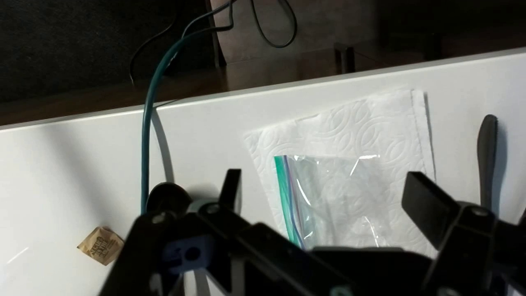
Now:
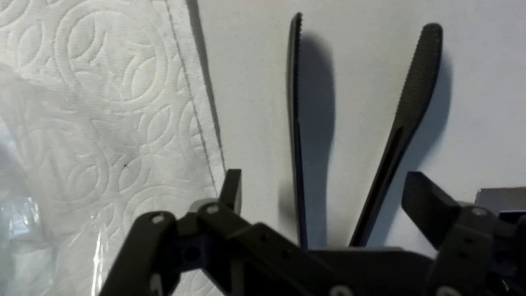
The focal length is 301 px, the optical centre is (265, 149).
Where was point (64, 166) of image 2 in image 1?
[349, 196]
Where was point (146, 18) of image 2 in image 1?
[402, 123]
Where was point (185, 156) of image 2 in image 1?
hidden
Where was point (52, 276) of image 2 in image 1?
hidden
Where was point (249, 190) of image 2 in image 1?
hidden
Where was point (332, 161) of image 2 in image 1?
[505, 184]
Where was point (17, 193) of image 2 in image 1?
[323, 210]
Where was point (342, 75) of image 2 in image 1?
[514, 137]
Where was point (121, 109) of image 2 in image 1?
[383, 166]
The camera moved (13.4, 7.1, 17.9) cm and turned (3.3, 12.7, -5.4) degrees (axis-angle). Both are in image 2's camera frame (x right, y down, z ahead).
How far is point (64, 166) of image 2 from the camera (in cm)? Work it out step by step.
Same point in image 1: (349, 196)
Lens distortion: small
Corrected for the turn = (349, 196) rotated by (-3.3, -12.7, 5.4) degrees = (275, 217)
Disparity in x = 275 - 64 = 211 px
Pixels from centre = 275 - 265 = 10 px
Depth = (focal length × move right - pixels from centre × move ahead) / disparity = (301 × 13.4 - 10 × 17.9) / 211 = (4033.4 - 179) / 211 = 3854.4 / 211 = 18.3 cm
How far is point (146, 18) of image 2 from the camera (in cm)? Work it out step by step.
Same point in image 1: (402, 123)
Lens distortion: small
Corrected for the turn = (402, 123) rotated by (-3.3, -12.7, 5.4) degrees = (328, 151)
Disparity in x = 328 - 146 = 182 px
Pixels from centre = 328 - 265 = 63 px
Depth = (focal length × move right - pixels from centre × move ahead) / disparity = (301 × 13.4 - 63 × 17.9) / 182 = (4033.4 - 1127.7) / 182 = 2905.7 / 182 = 16.0 cm
